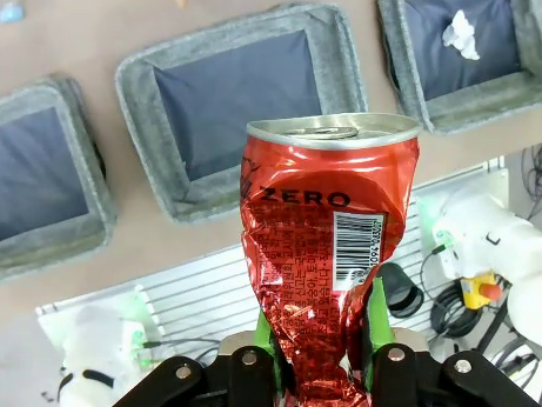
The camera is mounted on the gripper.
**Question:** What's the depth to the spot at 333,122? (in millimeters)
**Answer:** 128 mm.

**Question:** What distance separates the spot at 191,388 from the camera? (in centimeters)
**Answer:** 9.6 cm.

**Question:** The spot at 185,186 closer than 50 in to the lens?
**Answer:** Yes.

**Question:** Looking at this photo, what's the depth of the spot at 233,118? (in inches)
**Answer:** 22.3 in.

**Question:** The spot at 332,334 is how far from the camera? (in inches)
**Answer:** 4.7 in.

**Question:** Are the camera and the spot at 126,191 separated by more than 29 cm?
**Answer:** Yes.

